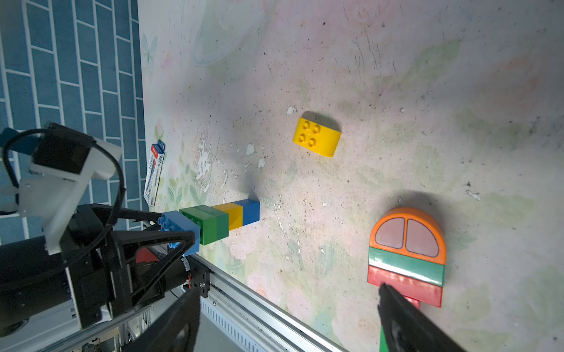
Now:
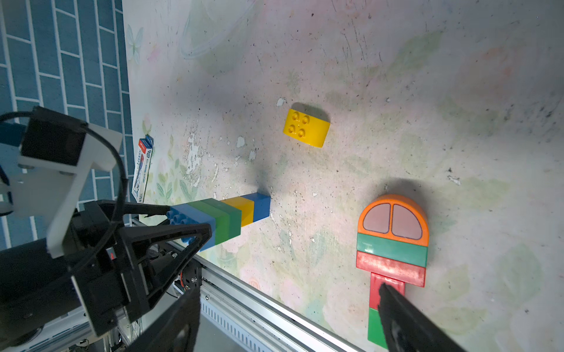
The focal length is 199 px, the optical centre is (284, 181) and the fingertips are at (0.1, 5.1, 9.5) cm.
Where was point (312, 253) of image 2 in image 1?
[322, 263]
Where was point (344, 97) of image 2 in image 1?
[356, 106]
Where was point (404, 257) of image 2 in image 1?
[419, 274]
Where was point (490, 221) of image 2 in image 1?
[513, 239]
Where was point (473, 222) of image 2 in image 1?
[494, 240]
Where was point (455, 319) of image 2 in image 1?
[474, 342]
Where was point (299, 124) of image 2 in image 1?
[310, 133]
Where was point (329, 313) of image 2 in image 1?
[338, 327]
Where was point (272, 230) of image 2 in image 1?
[280, 238]
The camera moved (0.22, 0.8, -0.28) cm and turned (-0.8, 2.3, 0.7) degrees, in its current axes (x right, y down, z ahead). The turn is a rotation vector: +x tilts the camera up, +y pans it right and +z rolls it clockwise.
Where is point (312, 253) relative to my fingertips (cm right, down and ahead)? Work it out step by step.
Match in image 1: (322, 263)
Lens distortion: small
With the camera's turn undone = (322, 263) rotated by (0.8, -2.3, -0.7) degrees = (315, 259)
Parallax in y = 259 − 253 = 6 px, too small to triangulate
Estimated depth ≈ 28.5 cm
Right of the camera ≈ 4.1 cm
Down from the camera ≈ 9.5 cm
From the fingertips = (right, down, depth) − fingertips = (4.1, 9.5, 28.5) − (0.1, 5.1, 9.5) = (4.0, 4.4, 19.0) cm
Between the fingers? no
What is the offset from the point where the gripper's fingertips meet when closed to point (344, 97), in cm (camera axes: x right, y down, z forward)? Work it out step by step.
Match in image 1: (356, 106)
Lens distortion: small
With the camera's turn undone = (356, 106) rotated by (0.8, -2.3, -0.7) degrees = (347, 103)
Parallax in y = 103 − 97 = 6 px, too small to triangulate
Estimated depth ≈ 23.9 cm
Right of the camera ≈ 7.3 cm
Down from the camera ≈ -9.5 cm
From the fingertips = (right, down, depth) − fingertips = (7.3, -9.5, 23.9) − (0.1, 5.1, 9.5) = (7.2, -14.6, 14.4) cm
Between the fingers? no
